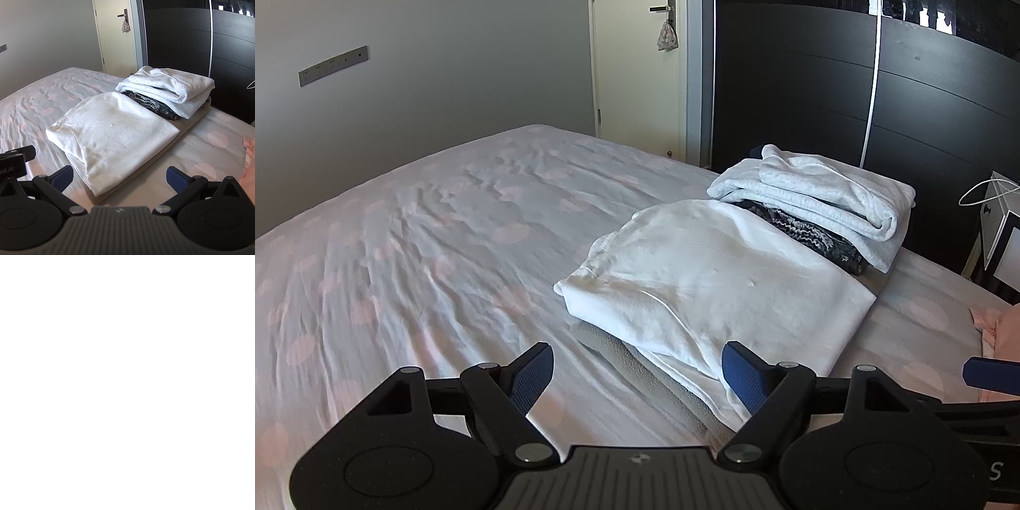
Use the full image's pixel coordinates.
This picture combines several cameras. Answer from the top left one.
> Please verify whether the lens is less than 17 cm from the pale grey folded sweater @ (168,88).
No
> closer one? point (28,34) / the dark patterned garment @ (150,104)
It looks like the dark patterned garment @ (150,104) is nearer.
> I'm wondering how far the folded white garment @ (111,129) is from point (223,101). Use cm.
My estimate is 140.3 cm.
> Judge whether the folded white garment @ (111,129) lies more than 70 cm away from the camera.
No
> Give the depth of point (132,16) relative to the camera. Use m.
About 1.413 m from the camera.
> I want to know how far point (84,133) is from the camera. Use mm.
The depth is 362 mm.
